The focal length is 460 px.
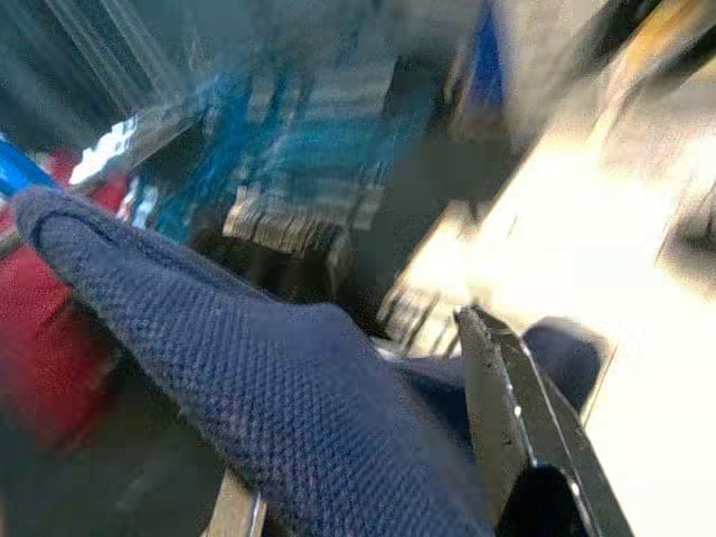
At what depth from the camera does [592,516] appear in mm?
63

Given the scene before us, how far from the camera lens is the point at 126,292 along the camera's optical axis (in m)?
0.07

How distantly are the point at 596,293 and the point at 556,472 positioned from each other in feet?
3.21

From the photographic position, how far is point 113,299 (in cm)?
7.3

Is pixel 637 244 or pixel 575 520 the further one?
pixel 637 244

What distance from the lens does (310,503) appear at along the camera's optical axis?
6.3cm

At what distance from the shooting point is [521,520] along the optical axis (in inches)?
2.63

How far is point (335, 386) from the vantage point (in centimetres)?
8.0

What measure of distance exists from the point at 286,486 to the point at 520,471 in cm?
3.4

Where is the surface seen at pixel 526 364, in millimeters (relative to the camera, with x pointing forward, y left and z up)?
(82, -30, -18)

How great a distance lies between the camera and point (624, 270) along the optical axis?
0.94 metres

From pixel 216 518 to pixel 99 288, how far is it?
0.134ft

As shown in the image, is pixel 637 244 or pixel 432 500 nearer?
pixel 432 500

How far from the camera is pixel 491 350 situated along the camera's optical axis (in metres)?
0.09

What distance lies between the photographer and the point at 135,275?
0.08 meters

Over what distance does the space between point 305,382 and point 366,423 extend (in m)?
0.01

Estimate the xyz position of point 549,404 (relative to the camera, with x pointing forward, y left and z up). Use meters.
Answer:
(0.074, -0.031, -0.023)

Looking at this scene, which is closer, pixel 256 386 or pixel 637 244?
pixel 256 386

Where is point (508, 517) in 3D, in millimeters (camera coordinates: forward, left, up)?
(67, -22, -37)
